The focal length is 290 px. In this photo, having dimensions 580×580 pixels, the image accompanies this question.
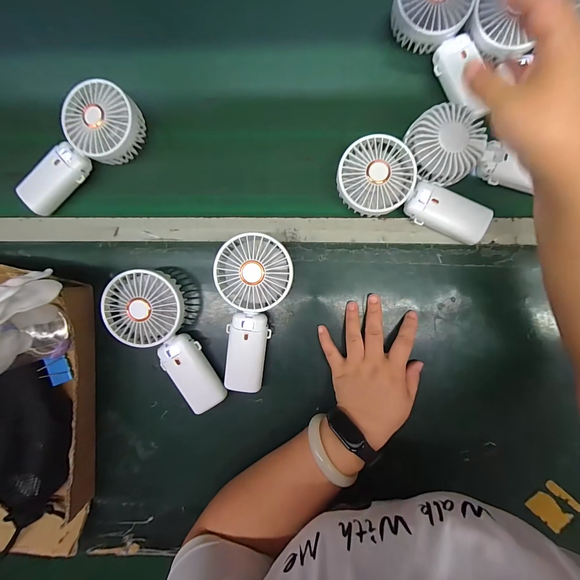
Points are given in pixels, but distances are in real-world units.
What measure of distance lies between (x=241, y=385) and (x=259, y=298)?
10.7cm

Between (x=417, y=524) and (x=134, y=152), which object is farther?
(x=134, y=152)

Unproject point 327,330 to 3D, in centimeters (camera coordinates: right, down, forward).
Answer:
(4.7, 5.0, 35.8)

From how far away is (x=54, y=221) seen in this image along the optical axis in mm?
373

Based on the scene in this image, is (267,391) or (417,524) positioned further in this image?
(267,391)

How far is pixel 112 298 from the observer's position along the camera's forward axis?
1.081 feet

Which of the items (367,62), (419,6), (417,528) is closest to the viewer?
(417,528)

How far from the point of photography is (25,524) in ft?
1.151

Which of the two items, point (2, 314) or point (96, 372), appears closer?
point (2, 314)

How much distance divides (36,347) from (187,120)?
332 mm

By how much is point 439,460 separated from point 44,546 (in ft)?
1.566

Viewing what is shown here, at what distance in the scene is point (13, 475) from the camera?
32.0cm

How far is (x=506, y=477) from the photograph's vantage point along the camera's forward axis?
352 millimetres

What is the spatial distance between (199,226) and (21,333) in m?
0.208

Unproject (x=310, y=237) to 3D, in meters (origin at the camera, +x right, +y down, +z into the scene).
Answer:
(0.026, -0.066, 0.367)

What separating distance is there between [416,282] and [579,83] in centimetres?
20.9

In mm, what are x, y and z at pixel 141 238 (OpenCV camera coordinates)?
(-190, -66, 370)

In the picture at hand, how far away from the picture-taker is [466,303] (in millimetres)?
355

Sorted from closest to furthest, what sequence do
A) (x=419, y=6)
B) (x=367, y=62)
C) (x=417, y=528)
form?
(x=417, y=528), (x=419, y=6), (x=367, y=62)

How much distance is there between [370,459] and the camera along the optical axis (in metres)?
0.306

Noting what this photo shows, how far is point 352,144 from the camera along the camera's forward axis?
13.07 inches

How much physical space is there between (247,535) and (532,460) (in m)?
0.350

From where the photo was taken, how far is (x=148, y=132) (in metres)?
0.378
